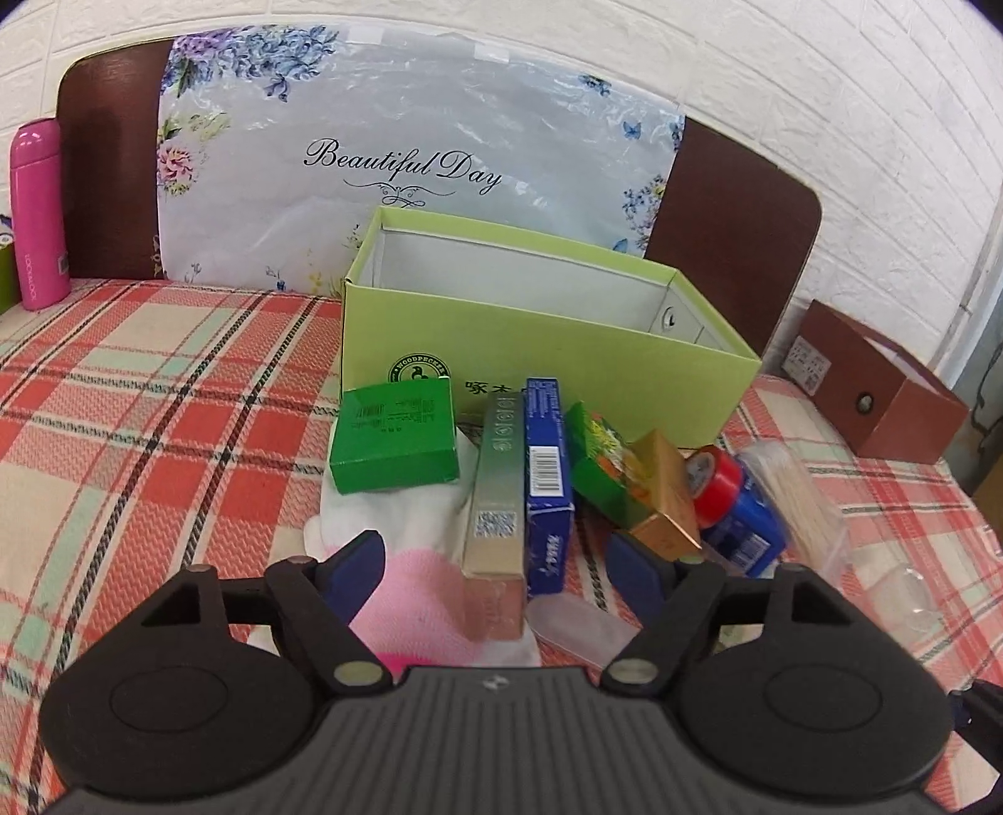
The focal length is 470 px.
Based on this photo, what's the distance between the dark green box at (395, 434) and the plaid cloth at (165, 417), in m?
Close to 0.159 m.
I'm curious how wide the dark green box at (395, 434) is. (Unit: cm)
Somewhere near 6.0 cm.
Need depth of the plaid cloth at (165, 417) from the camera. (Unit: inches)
The depth is 9.3 in.
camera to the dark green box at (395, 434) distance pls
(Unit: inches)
It's about 8.6 in away.
